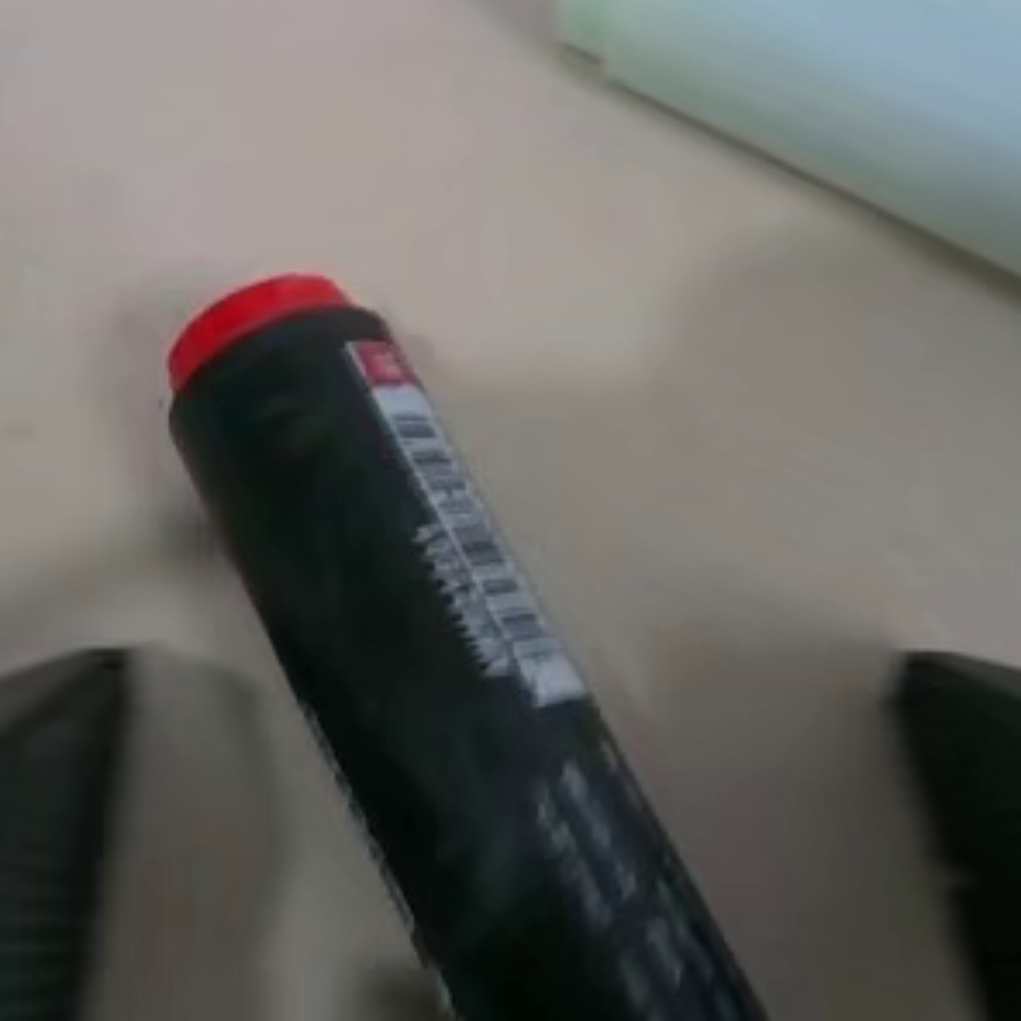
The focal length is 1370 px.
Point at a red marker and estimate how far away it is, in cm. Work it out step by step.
Position in the image: (505, 898)
Edges: (427, 962), (663, 833)
Apparent size = sqrt((663 - 427)^2 + (962 - 833)^2) = 269 px
Actual size: about 1.7 cm
Distance = focal length * actual size / apparent size = 1370 * 1.7 / 269 = 8.7 cm
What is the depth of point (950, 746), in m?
0.093
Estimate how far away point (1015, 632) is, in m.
0.105
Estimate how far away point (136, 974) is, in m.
0.096
